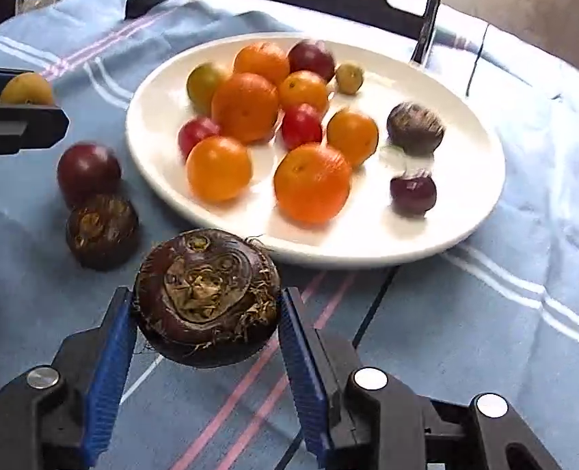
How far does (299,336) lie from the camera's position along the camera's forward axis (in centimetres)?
10.1

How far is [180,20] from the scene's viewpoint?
41.4cm

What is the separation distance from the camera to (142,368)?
0.578 feet

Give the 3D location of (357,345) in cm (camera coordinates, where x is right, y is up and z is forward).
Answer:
(3.4, -5.3, 19.8)

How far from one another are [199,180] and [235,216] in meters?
0.029

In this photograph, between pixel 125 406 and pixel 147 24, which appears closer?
pixel 125 406

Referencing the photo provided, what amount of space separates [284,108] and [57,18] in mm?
344

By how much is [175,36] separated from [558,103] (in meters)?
0.449

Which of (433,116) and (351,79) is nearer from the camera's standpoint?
(433,116)

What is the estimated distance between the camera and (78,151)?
21.6 centimetres

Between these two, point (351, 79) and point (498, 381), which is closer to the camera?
point (498, 381)

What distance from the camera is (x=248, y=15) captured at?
435 millimetres

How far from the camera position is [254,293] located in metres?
0.113

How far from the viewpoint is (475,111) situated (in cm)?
29.5

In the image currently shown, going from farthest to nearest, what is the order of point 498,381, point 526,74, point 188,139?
point 526,74 > point 188,139 > point 498,381

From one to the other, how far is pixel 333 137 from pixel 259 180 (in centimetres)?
5.4

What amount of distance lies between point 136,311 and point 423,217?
0.187 metres

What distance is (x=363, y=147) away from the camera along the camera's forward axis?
0.841ft

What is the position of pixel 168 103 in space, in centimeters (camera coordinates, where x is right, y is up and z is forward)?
(-8.6, 9.6, 28.6)

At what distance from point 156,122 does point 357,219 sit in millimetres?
147

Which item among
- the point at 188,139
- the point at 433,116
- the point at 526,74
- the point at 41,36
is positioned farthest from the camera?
the point at 526,74

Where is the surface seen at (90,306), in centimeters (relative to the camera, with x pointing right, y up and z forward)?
(-9.7, -3.8, 19.1)

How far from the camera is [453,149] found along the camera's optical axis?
0.293 meters
